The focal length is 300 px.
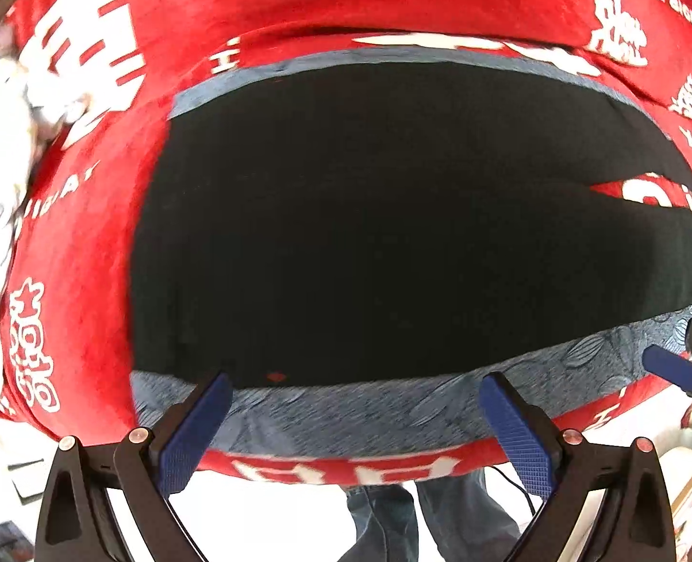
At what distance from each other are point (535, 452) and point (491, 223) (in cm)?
15.6

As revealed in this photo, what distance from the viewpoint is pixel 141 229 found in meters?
0.219

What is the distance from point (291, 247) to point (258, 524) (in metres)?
1.002

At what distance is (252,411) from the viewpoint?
6.86 inches

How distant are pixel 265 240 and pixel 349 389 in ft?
0.361

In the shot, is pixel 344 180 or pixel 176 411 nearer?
pixel 176 411

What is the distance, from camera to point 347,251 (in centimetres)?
18.5

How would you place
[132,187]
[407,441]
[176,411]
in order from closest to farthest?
1. [176,411]
2. [407,441]
3. [132,187]

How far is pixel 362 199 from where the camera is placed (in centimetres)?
19.2

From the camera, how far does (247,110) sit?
0.227 meters

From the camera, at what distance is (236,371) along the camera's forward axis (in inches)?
6.95

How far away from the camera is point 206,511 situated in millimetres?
714

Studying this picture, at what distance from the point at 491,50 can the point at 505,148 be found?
182 millimetres

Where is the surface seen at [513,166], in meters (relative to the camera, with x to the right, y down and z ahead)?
(0.129, -0.089, 0.192)

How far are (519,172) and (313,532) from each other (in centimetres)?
103.7

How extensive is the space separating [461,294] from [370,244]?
6.5 cm

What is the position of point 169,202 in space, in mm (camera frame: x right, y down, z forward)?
(-151, -67, 216)

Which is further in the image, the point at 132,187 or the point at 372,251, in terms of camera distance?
the point at 132,187

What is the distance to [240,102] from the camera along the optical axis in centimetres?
23.1

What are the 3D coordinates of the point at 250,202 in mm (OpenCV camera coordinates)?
(-69, -56, 201)

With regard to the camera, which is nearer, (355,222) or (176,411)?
(176,411)

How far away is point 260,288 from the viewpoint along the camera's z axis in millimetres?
185

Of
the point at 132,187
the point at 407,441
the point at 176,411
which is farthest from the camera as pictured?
the point at 132,187
